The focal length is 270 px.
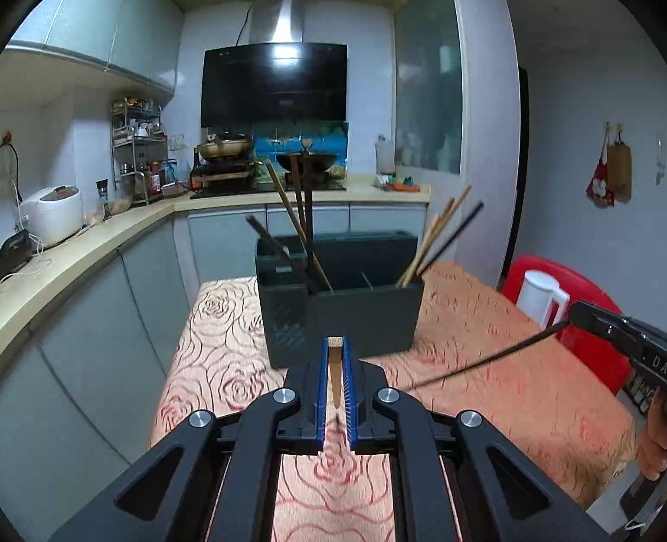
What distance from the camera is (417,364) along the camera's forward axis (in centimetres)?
35.4

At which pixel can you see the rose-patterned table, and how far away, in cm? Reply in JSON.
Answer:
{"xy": [483, 381], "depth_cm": 31.1}

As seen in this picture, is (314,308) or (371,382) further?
(314,308)

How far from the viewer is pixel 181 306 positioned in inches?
43.90

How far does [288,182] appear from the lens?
1362mm

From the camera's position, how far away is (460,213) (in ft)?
3.176

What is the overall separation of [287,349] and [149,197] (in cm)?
125.2

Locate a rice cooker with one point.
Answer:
(52, 214)

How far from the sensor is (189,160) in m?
1.388

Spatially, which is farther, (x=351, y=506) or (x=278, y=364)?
(x=278, y=364)

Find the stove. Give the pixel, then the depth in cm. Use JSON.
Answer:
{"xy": [228, 173], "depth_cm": 112.6}

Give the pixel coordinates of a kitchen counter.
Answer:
(72, 251)

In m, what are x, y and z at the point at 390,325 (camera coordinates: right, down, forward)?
(0.077, 0.073, 0.349)

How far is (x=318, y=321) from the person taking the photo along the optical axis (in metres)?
0.322

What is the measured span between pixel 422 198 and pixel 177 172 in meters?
1.429

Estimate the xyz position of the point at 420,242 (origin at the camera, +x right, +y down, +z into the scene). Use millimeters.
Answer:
(432, -142, 1287)

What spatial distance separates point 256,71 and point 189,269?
1164mm

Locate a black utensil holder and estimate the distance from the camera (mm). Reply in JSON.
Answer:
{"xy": [344, 314], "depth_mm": 325}

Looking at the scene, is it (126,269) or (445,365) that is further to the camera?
(126,269)

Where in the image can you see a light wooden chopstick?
[334, 376]

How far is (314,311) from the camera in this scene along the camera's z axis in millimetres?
313

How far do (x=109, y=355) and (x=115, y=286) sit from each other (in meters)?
0.207

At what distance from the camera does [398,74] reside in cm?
133.3
